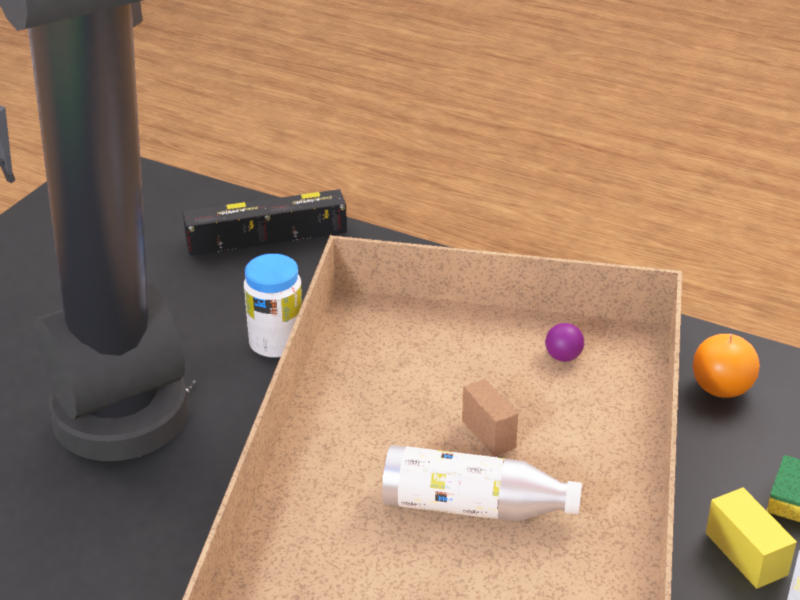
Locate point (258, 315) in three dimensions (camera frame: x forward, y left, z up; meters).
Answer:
(1.473, 0.153, -0.017)

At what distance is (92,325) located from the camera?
4.246 feet

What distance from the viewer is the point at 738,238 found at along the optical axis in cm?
314.6

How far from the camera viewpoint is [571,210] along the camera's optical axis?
3245 millimetres

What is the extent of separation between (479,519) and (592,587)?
131mm

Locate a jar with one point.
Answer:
(271, 302)

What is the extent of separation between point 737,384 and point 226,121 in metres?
2.393

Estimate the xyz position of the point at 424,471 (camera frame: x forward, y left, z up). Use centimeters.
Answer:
(128.4, -2.3, -16.2)

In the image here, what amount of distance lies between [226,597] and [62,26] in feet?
1.715

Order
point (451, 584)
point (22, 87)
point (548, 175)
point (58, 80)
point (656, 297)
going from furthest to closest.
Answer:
point (22, 87)
point (548, 175)
point (656, 297)
point (451, 584)
point (58, 80)

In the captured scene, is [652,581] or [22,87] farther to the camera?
[22,87]

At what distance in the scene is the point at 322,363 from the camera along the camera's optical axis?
1498 millimetres

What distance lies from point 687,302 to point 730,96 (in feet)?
3.182

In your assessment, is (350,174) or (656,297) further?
(350,174)

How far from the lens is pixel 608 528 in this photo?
1297 millimetres

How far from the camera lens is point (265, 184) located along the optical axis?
10.978 ft

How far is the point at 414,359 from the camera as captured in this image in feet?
4.931

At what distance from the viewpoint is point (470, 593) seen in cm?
123.4

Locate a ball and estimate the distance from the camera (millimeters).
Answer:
(564,342), 1471 millimeters
